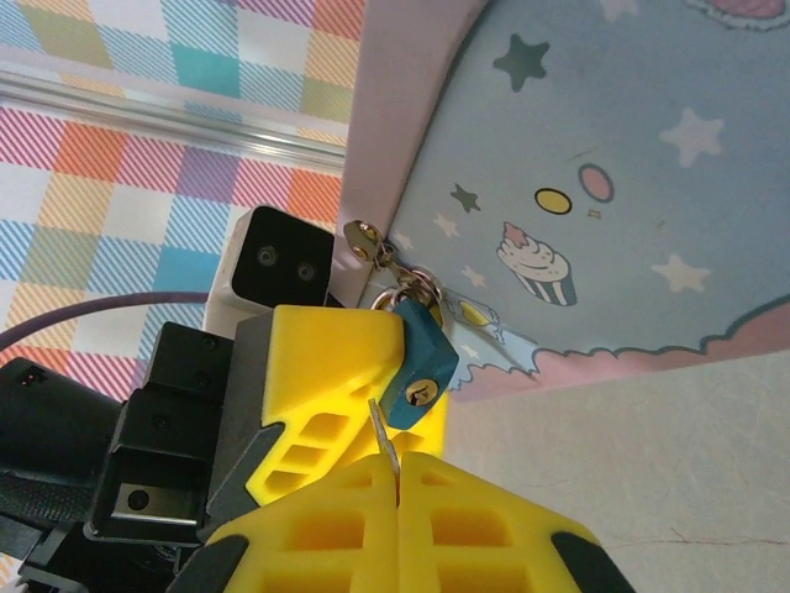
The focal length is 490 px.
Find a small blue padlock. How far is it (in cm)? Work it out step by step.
Position in the image: (421, 357)
Edge pixels: (413, 425), (429, 309)
Size in the image = sqrt((429 - 413)^2 + (425 - 309)^2) = 117 px
Actual size: about 3.0 cm
Distance = focal length * actual size / size in the image = 490 * 3.0 / 117 = 12.6 cm
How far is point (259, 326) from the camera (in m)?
0.14
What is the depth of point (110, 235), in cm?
73.2
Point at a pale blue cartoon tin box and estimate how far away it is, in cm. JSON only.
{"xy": [594, 185], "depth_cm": 6.7}
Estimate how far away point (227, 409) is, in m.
0.15
